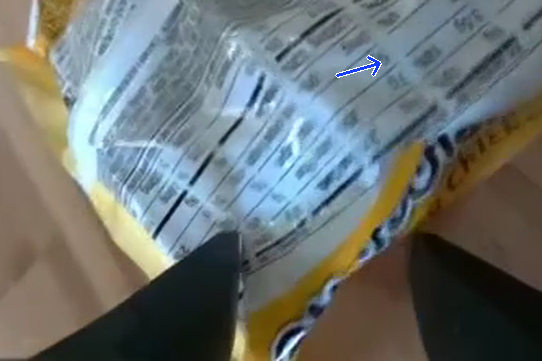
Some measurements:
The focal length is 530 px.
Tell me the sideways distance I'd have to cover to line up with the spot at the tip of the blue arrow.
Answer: right: 0.3 inches
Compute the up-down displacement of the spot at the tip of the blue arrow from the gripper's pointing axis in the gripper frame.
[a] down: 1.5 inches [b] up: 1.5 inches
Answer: [b] up: 1.5 inches
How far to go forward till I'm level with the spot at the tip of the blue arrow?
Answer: 0.4 inches
